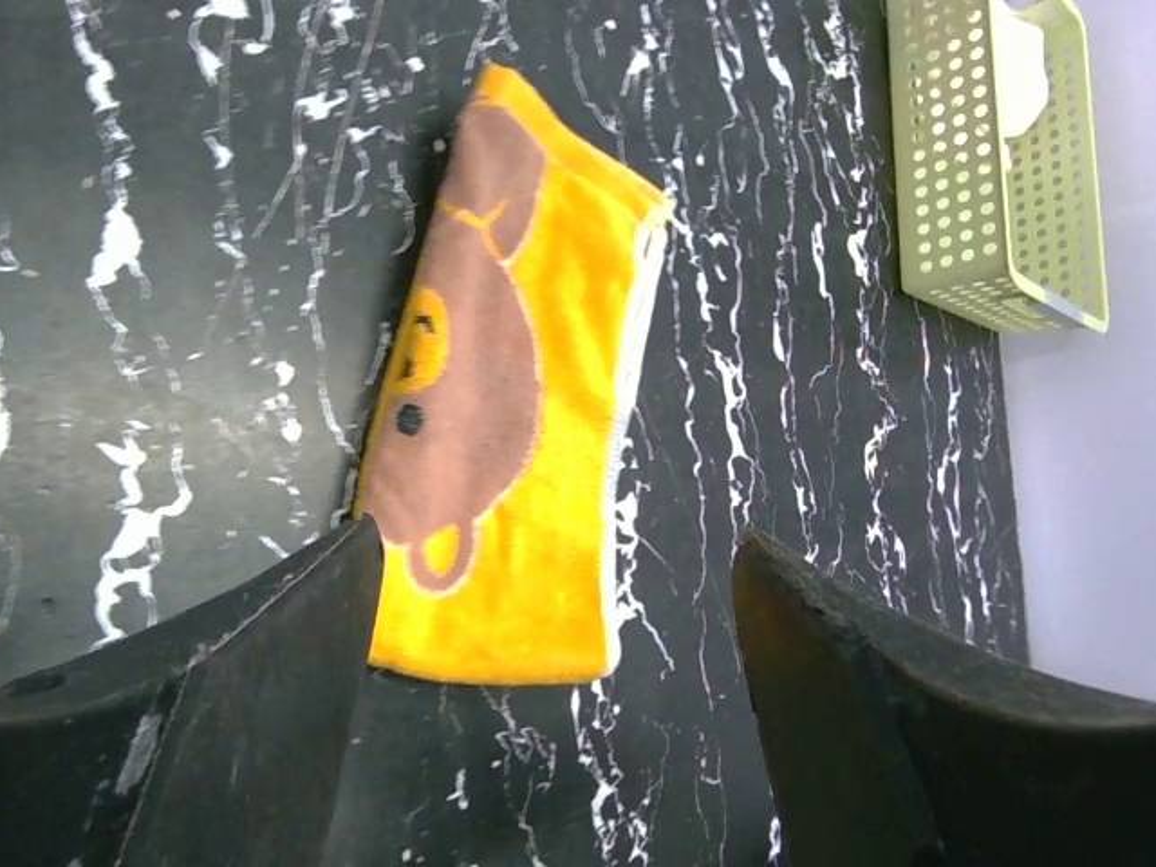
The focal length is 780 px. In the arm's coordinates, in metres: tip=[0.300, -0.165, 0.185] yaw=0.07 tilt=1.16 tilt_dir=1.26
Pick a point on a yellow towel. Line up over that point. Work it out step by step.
Yellow towel: at (488, 477)
Where the gripper would land: (245, 545)
Error right in the picture ≈ 0.093 m
Error up in the picture ≈ 0.029 m
Picture right, in the arm's axes = (cos(yaw), sin(yaw)) = (cos(0.07), sin(0.07)) = (0.998, 0.070)
Picture up, in the arm's axes = (-sin(yaw), cos(yaw)) = (-0.070, 0.998)
Move = error right × picture right + error up × picture up = 0.093 × (0.998, 0.070) + 0.029 × (-0.070, 0.998) = (0.091, 0.035) m
Goal = tip + move = (0.300, -0.165) + (0.091, 0.035) = (0.391, -0.130) m
Length of the move = √(0.091² + 0.035²) = 0.097 m
Lined up before the move (within 0.02 m)? 0.097 ≥ 0.02, so no
